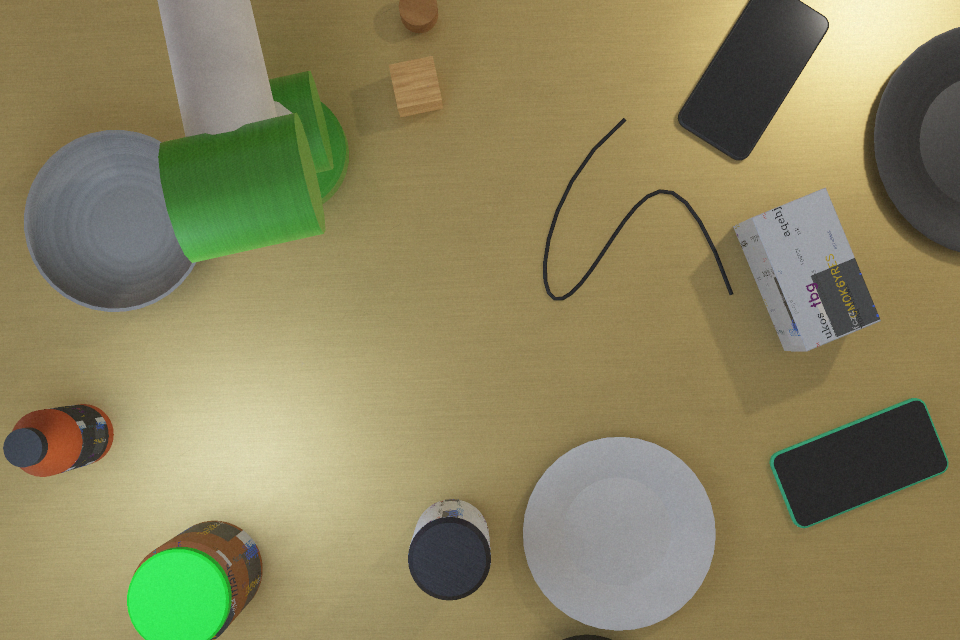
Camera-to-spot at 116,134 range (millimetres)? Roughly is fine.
1042 millimeters

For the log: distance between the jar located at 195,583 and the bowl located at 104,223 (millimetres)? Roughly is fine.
342 millimeters

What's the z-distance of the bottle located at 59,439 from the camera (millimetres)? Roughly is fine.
961 millimeters

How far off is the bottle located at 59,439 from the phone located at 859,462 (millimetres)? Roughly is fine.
680 millimeters

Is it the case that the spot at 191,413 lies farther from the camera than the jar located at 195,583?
yes

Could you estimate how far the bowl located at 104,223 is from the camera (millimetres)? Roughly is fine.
1078 millimeters

